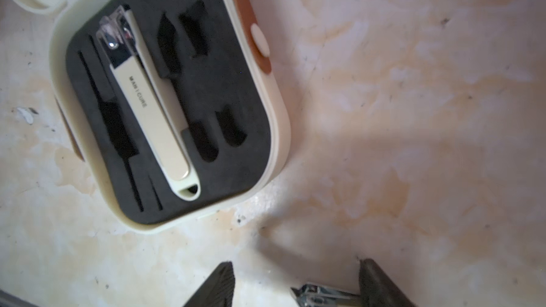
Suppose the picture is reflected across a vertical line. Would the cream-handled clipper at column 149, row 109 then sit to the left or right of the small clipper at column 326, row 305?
Right
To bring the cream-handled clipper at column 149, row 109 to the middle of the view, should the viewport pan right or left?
Left
